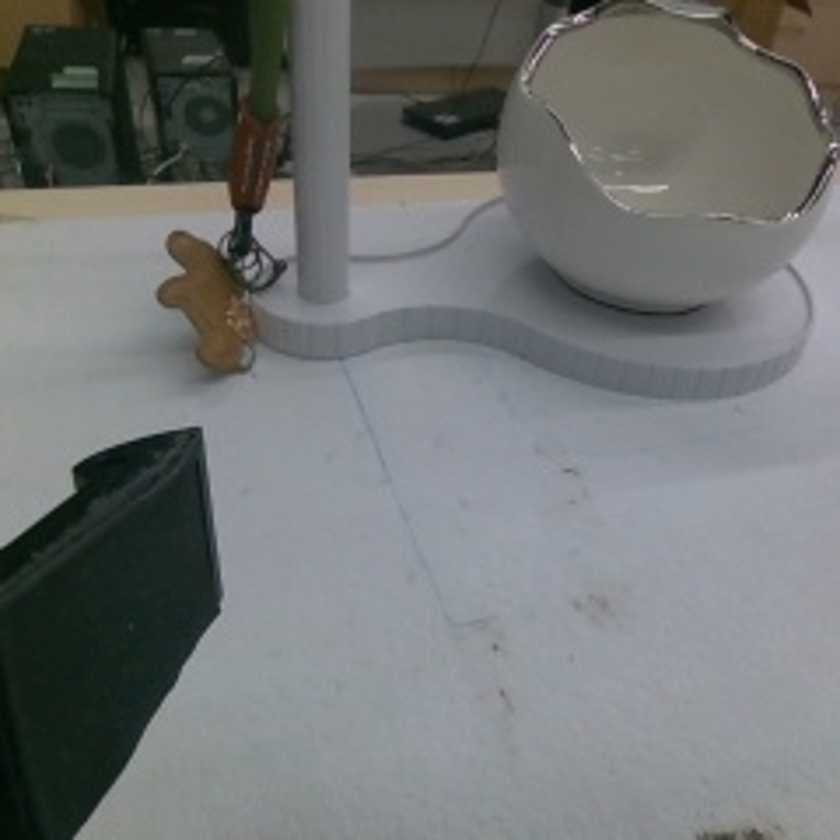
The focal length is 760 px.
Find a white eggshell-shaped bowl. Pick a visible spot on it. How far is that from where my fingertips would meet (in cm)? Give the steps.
Where the fingertips would meet: pixel (562, 470), depth ≈ 11.4 cm
White eggshell-shaped bowl: pixel (666, 159), depth ≈ 36.4 cm
Forward = object depth - fingertip depth = 36.4 - 11.4 = 25.0 cm
Right of the fingertips ≈ 7.2 cm
Down from the fingertips ≈ -13.3 cm
Distance = sqrt(forward^2 + right^2 + down^2) = sqrt(25.0^2 + 7.2^2 + (-13.3)^2) = 29.2 cm
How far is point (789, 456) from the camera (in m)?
0.285
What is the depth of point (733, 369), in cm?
30.3
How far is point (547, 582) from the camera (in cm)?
22.4
